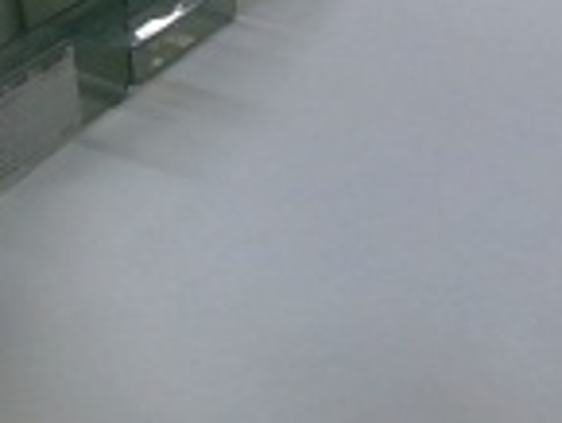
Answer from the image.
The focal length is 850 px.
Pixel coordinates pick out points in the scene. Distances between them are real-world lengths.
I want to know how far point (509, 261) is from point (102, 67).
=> about 13.1cm
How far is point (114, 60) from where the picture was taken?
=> about 25.6cm
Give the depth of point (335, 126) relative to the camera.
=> about 25.9cm
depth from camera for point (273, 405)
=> about 18.1cm
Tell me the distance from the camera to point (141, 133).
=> about 25.6cm
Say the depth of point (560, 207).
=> about 22.8cm
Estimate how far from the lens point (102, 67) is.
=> about 25.3cm
